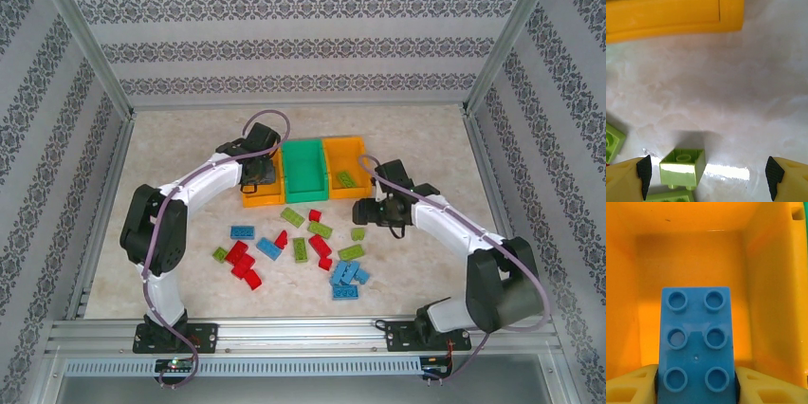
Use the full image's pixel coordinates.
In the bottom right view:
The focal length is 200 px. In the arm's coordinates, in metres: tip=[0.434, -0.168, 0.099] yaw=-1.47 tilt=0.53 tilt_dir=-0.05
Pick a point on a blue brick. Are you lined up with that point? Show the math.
Blue brick: at (696, 353)
Spot straight below the gripper: (697, 376)
Gap right in the picture ≈ -0.001 m
Gap up in the picture ≈ 0.013 m
Picture right, in the arm's axes = (cos(yaw), sin(yaw)) = (cos(-1.47), sin(-1.47)) = (0.101, -0.995)
Picture up, in the arm's axes = (-sin(yaw), cos(yaw)) = (0.995, 0.101)
Move = gap right · picture right + gap up · picture up = -0.001 · (0.101, -0.995) + 0.013 · (0.995, 0.101) = (0.013, 0.002) m
New position = tip + move = (0.434, -0.168) + (0.013, 0.002) = (0.447, -0.166) m
Distance to move = √(0.013² + 0.002²) = 0.013 m
Lined up (within 0.02 m)? 0.013 < 0.02, so yes
